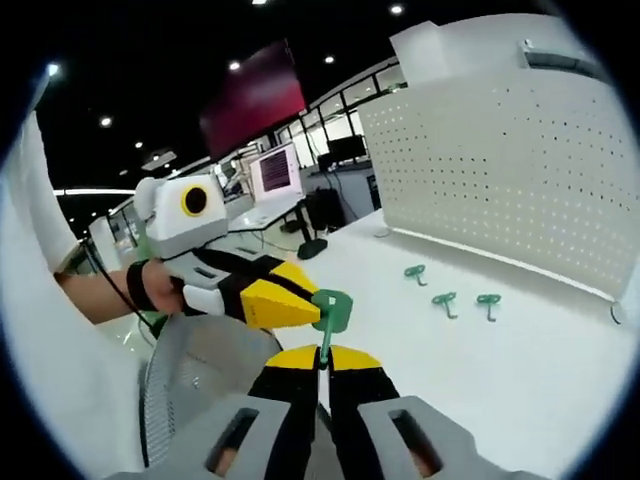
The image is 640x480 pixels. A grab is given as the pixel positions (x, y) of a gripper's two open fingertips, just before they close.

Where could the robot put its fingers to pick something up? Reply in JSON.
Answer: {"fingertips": [[398, 276], [431, 269]]}

